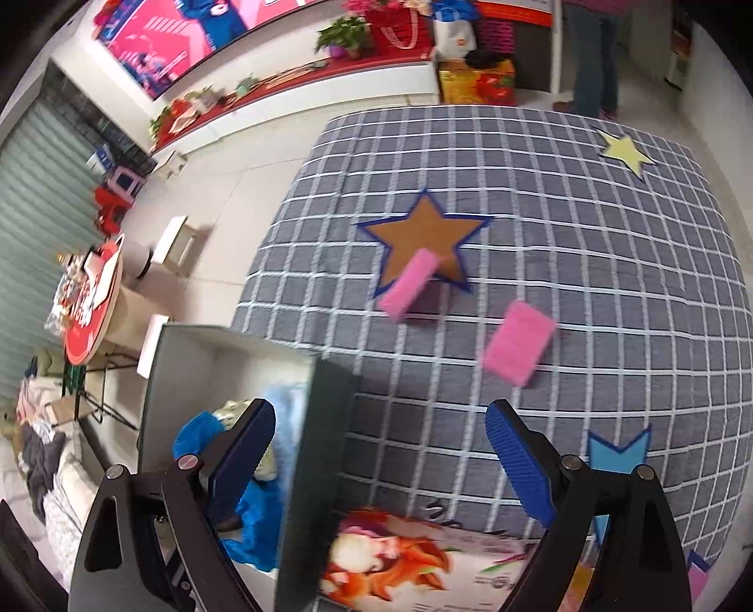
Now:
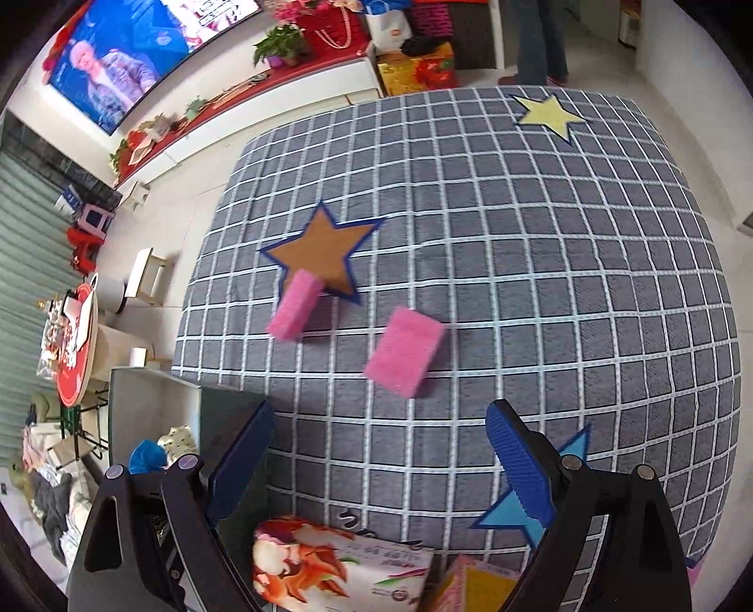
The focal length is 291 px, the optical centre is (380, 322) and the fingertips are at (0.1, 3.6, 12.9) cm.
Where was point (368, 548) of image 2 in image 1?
[462, 538]
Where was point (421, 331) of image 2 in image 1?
[534, 326]
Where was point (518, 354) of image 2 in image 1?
[605, 357]
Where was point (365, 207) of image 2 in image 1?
[473, 203]
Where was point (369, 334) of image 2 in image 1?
[479, 324]
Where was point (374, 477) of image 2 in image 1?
[472, 465]
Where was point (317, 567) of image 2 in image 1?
[418, 559]
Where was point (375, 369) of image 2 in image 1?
[492, 357]
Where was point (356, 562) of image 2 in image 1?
[460, 551]
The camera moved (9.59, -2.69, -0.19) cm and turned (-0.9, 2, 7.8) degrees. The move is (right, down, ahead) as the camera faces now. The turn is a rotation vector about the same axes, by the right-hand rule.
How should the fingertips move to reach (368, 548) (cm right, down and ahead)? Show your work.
Match in image 1: (462, 538)
Lens distortion: too large to triangulate
Depth ≈ 19.5 cm
Right of the camera ≈ -1.0 cm
Down from the camera ≈ 19.5 cm
From the fingertips = (right, down, depth) - fingertips = (-1.0, 19.5, 19.5) - (0.1, 3.6, 12.9) = (-1.1, 15.9, 6.6) cm
Would the fingertips close on that exact spot? no
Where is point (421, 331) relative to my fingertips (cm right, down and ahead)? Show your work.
Match in image 1: (534, 326)
Lens distortion: too large to triangulate
Depth ≈ 24.0 cm
Right of the camera = (x - centre x) × depth / focal length = (421 - 380) × 24.0 / 291 = 3.4 cm
Down from the camera = (y - centre y) × depth / focal length = (331 - 322) × 24.0 / 291 = 0.7 cm
From the fingertips = (right, down, depth) - fingertips = (3.4, 0.7, 24.0) - (0.1, 3.6, 12.9) = (3.3, -2.9, 11.1) cm
Would the fingertips close on that exact spot? no
